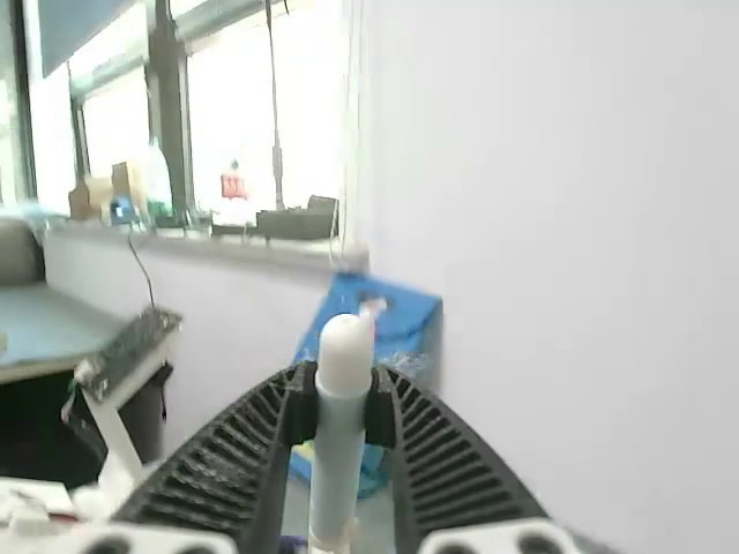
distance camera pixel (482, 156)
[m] About 0.593 m.
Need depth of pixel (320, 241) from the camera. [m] Roughly 0.819 m from the viewpoint.
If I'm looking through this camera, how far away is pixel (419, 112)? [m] Approximately 0.653 m.
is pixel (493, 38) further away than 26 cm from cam Yes
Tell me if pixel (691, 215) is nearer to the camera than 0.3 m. No
